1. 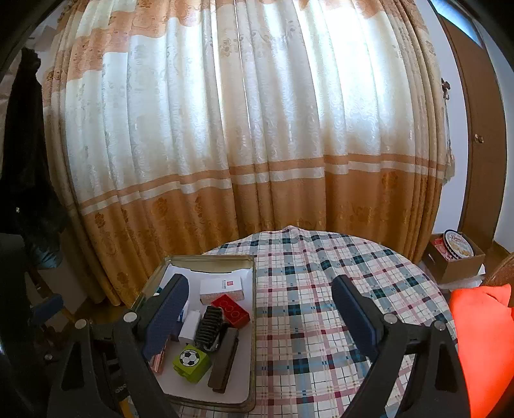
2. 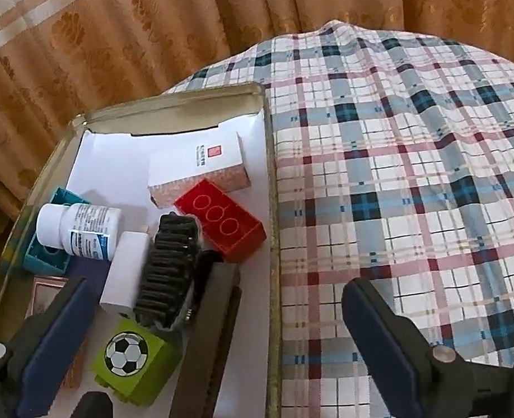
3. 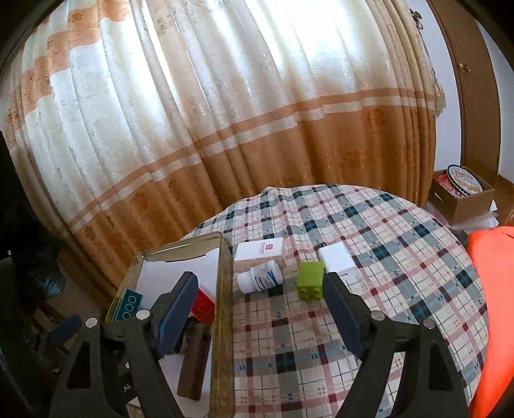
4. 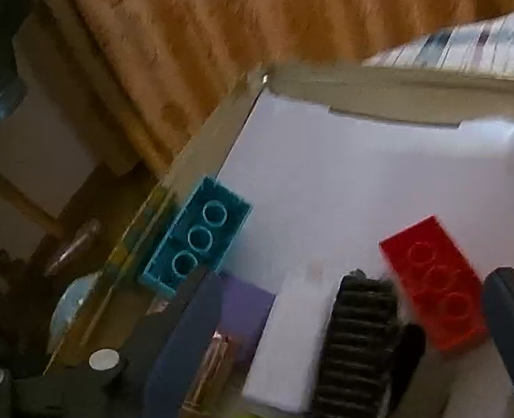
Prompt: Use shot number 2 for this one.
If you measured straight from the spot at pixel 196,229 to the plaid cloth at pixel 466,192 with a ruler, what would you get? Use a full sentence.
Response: The 3D distance between the spot at pixel 196,229 and the plaid cloth at pixel 466,192 comes to 0.199 meters.

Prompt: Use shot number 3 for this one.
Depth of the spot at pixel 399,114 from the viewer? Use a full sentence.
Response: The spot at pixel 399,114 has a depth from the camera of 0.482 meters.

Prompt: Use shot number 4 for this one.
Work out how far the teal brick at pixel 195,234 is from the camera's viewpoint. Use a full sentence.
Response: The photo places the teal brick at pixel 195,234 at a depth of 0.221 meters.

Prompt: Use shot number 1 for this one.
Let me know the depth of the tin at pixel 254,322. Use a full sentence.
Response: Along the camera's viewing axis, the tin at pixel 254,322 is 0.248 meters out.

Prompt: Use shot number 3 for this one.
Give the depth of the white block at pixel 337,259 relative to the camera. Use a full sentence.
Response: The white block at pixel 337,259 appears at a camera distance of 0.240 meters.

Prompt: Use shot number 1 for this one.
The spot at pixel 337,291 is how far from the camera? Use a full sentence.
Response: Along the camera's viewing axis, the spot at pixel 337,291 is 0.097 meters out.

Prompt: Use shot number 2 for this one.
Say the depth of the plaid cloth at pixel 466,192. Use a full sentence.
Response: The estimated depth of the plaid cloth at pixel 466,192 from the camera is 0.228 meters.

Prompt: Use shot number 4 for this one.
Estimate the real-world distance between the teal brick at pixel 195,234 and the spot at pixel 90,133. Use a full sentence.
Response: The actual distance between the teal brick at pixel 195,234 and the spot at pixel 90,133 is close to 1.220 meters.

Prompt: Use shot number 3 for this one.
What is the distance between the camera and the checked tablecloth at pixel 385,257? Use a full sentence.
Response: Seen from the camera, the checked tablecloth at pixel 385,257 lies at a depth of 0.230 meters.

